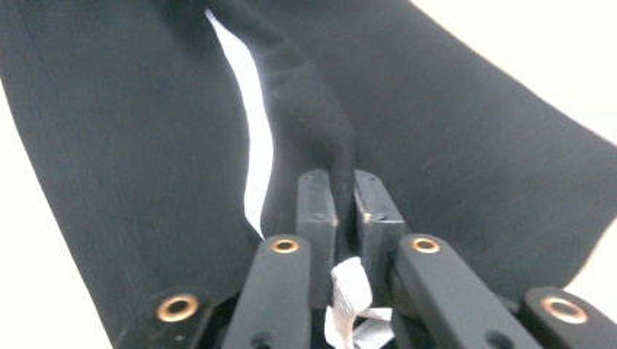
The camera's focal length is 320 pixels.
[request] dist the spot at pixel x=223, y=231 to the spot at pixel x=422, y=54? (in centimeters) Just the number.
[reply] 17
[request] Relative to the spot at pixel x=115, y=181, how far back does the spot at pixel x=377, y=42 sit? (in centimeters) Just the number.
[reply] 6
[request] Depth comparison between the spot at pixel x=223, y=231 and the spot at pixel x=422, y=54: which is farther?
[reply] spot at pixel x=422, y=54
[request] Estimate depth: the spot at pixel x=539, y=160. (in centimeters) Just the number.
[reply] 19
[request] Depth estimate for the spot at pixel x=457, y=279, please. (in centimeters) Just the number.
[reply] 6
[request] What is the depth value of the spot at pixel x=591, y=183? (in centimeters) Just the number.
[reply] 18
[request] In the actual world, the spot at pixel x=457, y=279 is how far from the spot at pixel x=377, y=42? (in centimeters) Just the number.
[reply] 19
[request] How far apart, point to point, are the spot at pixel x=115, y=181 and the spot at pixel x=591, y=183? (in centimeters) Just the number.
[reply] 25
